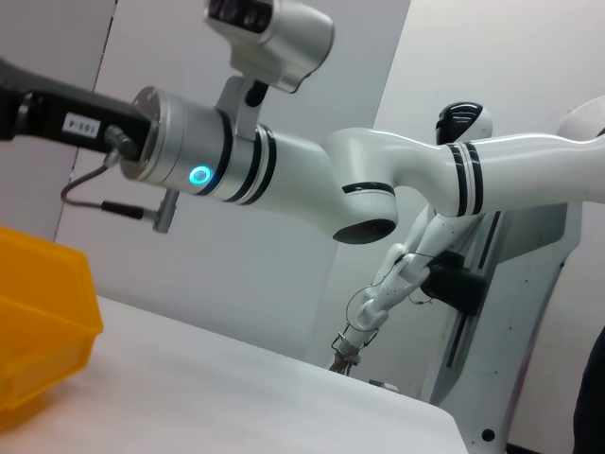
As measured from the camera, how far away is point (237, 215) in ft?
2.744

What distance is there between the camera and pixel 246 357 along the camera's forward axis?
0.746 metres

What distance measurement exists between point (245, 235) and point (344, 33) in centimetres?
32.0

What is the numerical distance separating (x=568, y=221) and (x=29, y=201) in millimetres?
1669

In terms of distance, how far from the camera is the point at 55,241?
85.3 centimetres

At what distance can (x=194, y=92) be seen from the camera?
2.722 feet

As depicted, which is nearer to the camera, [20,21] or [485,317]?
[20,21]

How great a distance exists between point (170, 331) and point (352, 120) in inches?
15.22

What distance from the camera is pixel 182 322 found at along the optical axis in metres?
0.844

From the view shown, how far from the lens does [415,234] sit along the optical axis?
2168 mm

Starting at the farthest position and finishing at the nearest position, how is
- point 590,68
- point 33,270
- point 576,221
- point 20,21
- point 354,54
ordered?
point 590,68 → point 576,221 → point 354,54 → point 20,21 → point 33,270

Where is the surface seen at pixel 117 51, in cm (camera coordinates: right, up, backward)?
(-25.5, 25.5, -82.9)

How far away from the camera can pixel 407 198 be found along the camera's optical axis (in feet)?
8.488

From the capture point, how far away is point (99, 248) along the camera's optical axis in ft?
2.783

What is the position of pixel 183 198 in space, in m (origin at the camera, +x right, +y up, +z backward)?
(-0.164, 0.046, -0.838)

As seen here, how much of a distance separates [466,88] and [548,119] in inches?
15.22

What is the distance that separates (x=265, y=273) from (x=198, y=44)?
0.341 metres

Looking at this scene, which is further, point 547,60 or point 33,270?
point 547,60

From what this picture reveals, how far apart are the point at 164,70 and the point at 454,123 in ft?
4.689

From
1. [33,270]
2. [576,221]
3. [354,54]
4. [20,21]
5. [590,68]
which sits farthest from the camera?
[590,68]

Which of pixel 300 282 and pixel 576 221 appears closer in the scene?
pixel 300 282

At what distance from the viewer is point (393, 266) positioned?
6.362 ft

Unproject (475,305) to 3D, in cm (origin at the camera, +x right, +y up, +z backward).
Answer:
(60.7, -25.6, -196.9)
